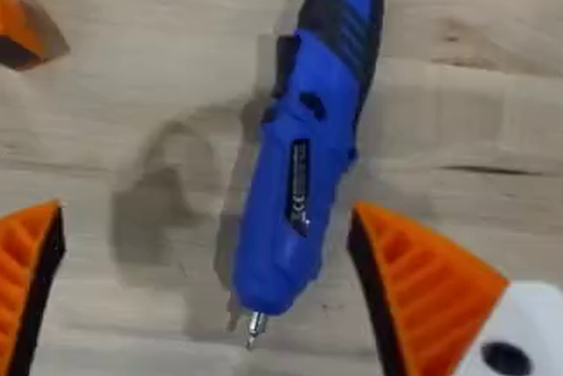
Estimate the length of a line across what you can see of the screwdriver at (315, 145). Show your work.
Real size ≈ 5.4 cm
Edge pixels: (259, 134), (356, 154)
Size in the image = √((356 − 259)² + (154 − 134)²) = 99 px
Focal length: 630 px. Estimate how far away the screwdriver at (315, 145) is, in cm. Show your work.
Distance = focal length × real size ÷ size in the image = 630 × 5.4 ÷ 99 = 34.4 cm
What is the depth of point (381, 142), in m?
0.375
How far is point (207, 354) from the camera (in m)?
0.381
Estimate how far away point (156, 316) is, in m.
0.380
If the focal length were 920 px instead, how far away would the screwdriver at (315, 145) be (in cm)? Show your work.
Distance = focal length × real size ÷ size in the image = 920 × 5.4 ÷ 99 = 50.2 cm
